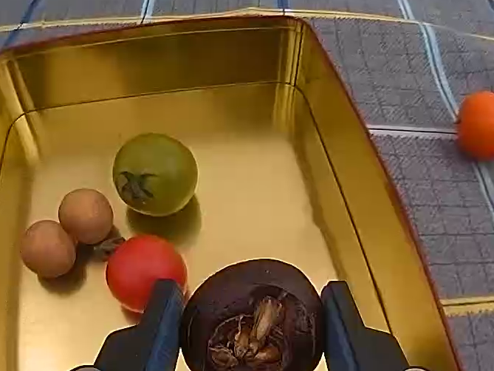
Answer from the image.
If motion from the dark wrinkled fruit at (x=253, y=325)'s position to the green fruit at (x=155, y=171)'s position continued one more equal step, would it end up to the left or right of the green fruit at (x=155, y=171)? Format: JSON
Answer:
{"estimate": "left"}
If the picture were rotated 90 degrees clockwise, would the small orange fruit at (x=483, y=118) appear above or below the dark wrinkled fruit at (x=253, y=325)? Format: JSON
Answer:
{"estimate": "below"}
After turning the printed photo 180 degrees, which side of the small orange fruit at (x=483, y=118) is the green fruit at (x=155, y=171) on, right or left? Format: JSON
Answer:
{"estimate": "right"}
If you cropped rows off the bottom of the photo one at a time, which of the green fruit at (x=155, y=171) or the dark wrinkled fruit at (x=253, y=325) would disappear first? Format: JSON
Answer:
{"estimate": "the dark wrinkled fruit"}
